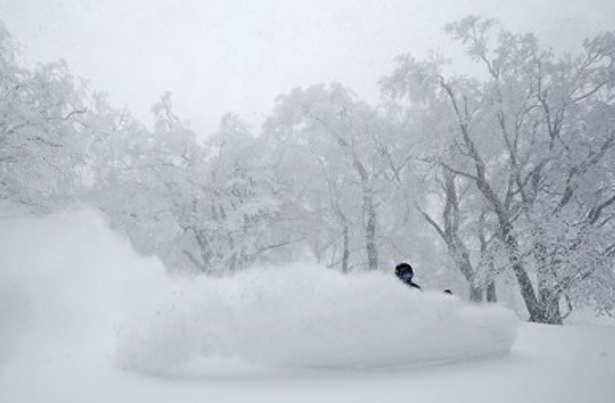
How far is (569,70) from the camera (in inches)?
520

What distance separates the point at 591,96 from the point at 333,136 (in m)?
8.54

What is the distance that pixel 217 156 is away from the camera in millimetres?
16936

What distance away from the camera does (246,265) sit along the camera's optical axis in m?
15.7

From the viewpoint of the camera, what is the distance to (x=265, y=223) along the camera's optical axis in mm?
15853

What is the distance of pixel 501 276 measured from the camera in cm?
1182

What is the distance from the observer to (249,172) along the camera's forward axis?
16.1m

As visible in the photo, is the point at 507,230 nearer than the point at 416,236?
Yes

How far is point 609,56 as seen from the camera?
12.6m

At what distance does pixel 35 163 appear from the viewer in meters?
10.5

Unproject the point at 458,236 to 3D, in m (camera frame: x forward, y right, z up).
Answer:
(14.94, 5.49, -1.39)

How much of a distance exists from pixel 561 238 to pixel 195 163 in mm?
13084

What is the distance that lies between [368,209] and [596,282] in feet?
25.4

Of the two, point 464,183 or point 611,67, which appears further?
point 464,183

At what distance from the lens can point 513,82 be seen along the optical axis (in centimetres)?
1354

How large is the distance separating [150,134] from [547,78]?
14.9 m

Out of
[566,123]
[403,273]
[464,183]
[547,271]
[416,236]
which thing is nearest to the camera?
[403,273]

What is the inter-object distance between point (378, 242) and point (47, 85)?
14.0m

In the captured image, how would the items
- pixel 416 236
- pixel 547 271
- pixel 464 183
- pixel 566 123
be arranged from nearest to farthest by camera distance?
pixel 547 271 < pixel 566 123 < pixel 464 183 < pixel 416 236

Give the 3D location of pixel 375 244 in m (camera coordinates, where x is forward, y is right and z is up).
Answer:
(16.27, 2.70, -1.87)

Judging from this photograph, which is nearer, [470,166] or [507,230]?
[507,230]

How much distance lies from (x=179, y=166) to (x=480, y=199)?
12011 mm

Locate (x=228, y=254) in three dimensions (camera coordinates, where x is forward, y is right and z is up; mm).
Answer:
(14969, -3236, -2144)
